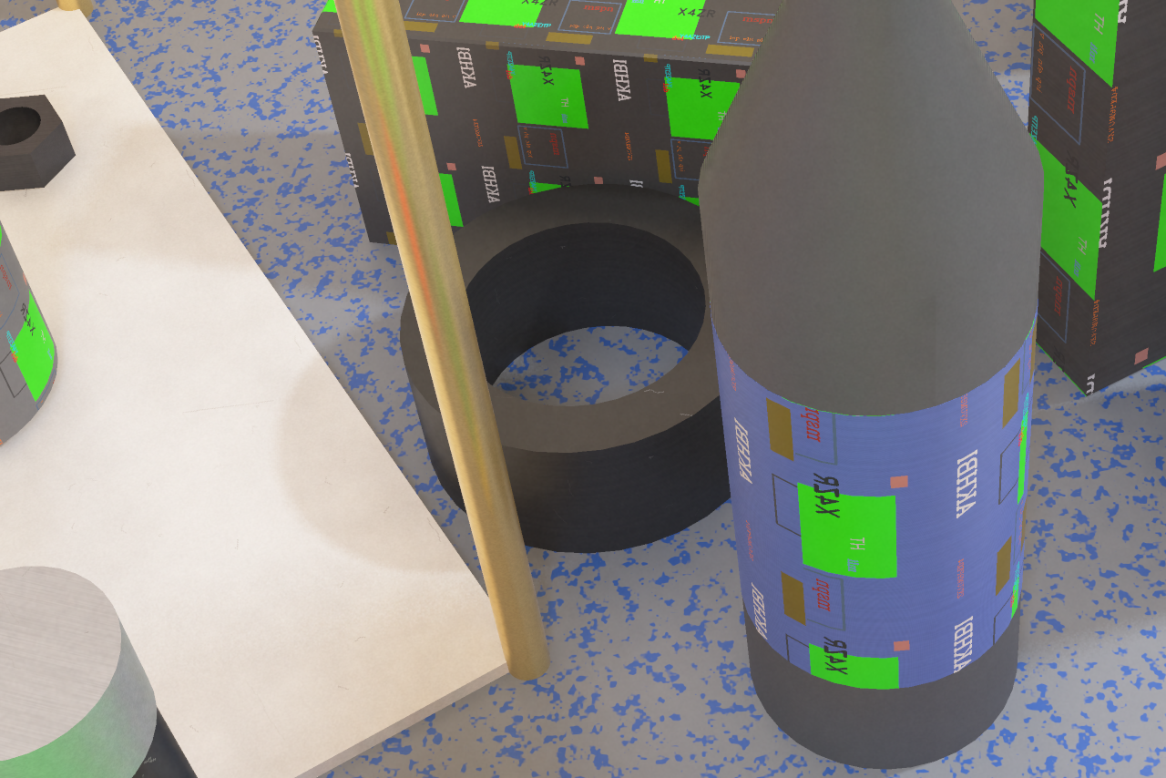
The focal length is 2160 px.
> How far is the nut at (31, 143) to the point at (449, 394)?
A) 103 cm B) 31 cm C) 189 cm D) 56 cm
B)
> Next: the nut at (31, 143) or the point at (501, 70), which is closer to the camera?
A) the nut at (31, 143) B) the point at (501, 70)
B)
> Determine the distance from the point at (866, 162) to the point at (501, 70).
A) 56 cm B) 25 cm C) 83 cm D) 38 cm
B)
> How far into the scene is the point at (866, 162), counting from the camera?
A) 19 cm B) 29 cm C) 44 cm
C)
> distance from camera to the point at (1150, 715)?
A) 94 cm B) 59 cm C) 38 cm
B)
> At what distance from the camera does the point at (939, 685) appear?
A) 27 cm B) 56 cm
B)
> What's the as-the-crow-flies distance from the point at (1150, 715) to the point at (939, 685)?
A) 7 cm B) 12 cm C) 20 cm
A)
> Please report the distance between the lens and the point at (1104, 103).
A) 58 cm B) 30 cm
A)
